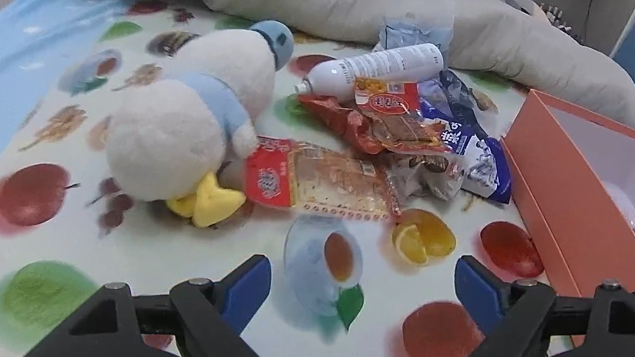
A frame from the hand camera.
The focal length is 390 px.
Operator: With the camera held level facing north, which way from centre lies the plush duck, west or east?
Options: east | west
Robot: west
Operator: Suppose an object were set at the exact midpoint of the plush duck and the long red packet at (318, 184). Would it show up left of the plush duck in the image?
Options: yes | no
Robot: no
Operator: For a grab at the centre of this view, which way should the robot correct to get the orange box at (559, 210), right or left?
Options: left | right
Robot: right
